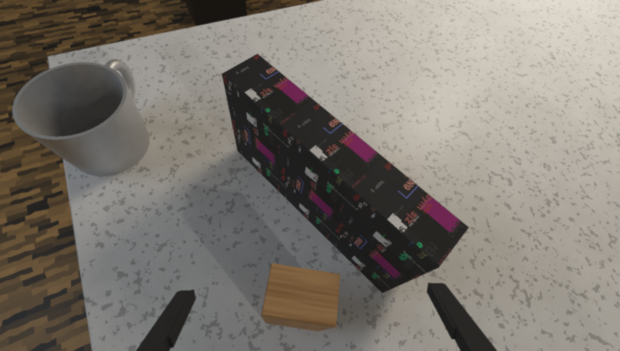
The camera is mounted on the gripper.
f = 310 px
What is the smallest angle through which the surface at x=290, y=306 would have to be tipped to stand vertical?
~90 degrees
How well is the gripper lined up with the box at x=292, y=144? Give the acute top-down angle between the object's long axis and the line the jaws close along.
~46 degrees
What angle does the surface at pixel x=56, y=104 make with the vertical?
~4 degrees
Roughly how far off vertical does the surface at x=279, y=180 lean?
~0 degrees
